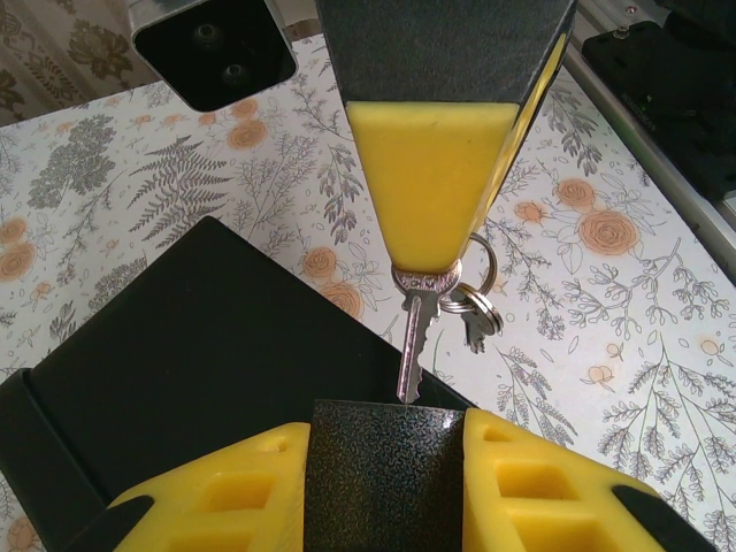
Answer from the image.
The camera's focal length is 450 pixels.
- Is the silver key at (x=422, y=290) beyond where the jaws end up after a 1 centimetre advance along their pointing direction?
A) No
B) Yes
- B
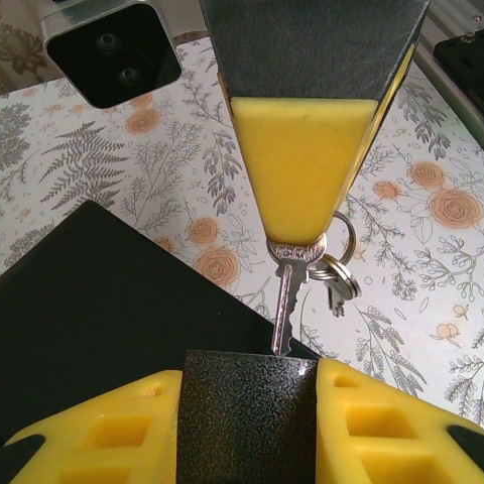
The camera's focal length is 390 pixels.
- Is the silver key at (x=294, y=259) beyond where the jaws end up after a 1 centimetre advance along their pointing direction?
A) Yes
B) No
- A
